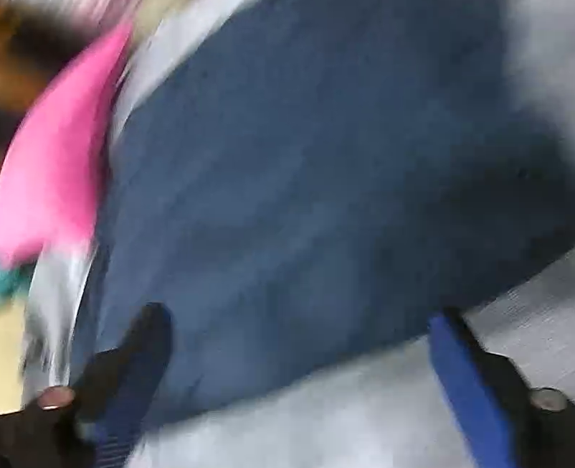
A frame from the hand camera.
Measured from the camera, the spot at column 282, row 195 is 22cm away.
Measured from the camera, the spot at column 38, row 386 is 71cm away.
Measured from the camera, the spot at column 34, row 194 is 61cm away.
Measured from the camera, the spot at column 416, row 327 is 17cm away.
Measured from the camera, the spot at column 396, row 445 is 17cm away.
